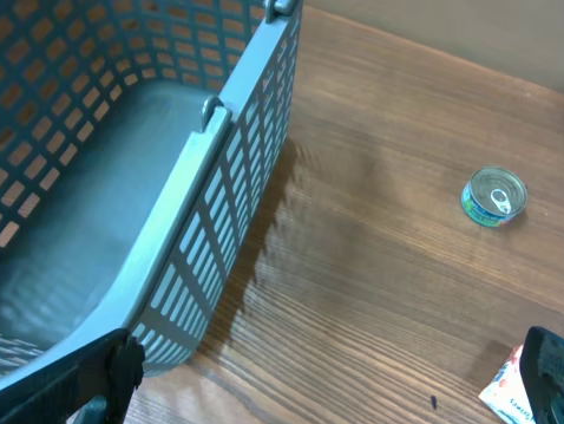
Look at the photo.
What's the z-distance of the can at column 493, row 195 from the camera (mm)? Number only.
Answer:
486
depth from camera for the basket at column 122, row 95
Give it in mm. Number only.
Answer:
507
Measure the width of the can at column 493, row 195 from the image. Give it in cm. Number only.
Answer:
8.2
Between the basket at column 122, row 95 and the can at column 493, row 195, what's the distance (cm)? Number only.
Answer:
50.5
